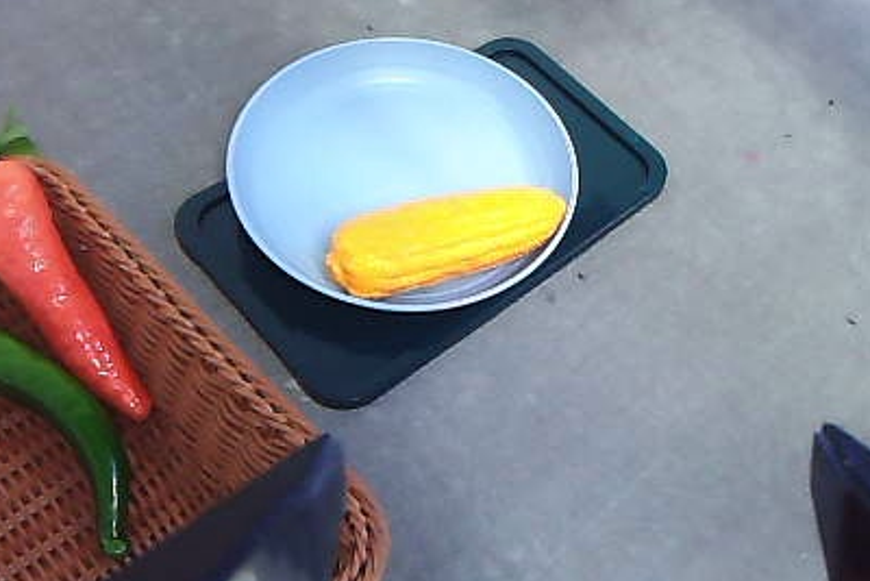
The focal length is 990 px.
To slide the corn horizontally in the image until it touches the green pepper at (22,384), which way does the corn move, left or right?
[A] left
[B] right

A

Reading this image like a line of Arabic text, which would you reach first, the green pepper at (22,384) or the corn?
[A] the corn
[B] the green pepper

A

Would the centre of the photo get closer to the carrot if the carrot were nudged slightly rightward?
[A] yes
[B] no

A

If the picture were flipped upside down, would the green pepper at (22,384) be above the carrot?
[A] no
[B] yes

B

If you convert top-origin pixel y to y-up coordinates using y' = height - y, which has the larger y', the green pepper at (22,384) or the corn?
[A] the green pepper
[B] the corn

B

